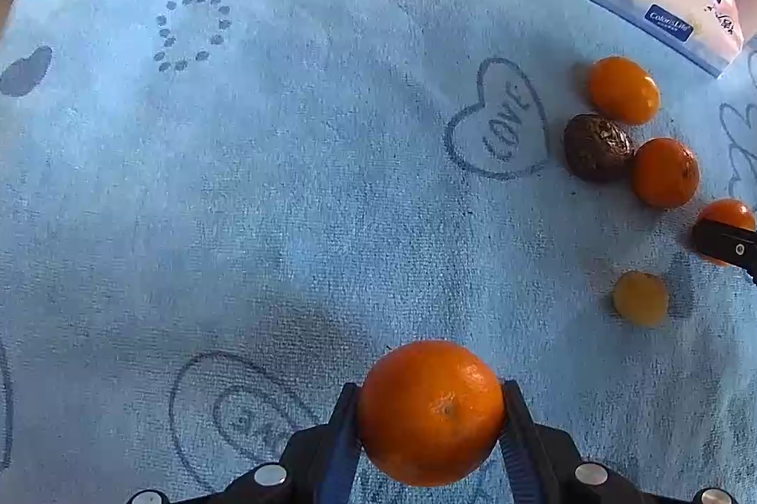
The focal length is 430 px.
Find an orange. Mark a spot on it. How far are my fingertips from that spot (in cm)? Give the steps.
Where the fingertips would meet: at (429, 396), depth ≈ 13.1 cm
Orange: at (431, 414), depth ≈ 9.7 cm
Ahead = object depth - fingertip depth = 9.7 - 13.1 = -3.4 cm
Right of the fingertips ≈ 0.1 cm
Down from the fingertips ≈ -0.5 cm
Total distance = sqrt(ahead^2 + right^2 + down^2) = sqrt((-3.4)^2 + 0.1^2 + (-0.5)^2) = 3.4 cm
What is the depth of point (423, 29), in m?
0.214
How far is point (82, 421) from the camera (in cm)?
13.2
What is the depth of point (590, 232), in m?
0.200
